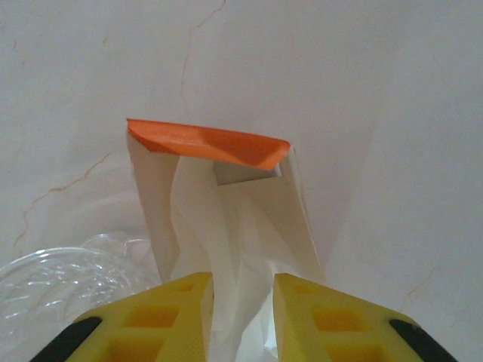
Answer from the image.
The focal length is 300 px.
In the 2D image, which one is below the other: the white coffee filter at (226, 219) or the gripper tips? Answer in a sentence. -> The gripper tips appear below the white coffee filter at (226, 219) in the 2D image.
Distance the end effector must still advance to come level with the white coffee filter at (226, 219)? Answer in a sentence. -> Counting only the direction the gripper points, the white coffee filter at (226, 219) is ahead of the jaw tips by 117 mm.
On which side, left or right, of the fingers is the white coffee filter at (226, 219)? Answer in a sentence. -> Relative to the end effector, the white coffee filter at (226, 219) falls on the left.
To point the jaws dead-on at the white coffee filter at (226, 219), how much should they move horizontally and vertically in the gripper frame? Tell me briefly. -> You'd move 12 mm to the left and 53 mm down.
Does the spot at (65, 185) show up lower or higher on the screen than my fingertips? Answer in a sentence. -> The spot at (65, 185) is higher in the image.
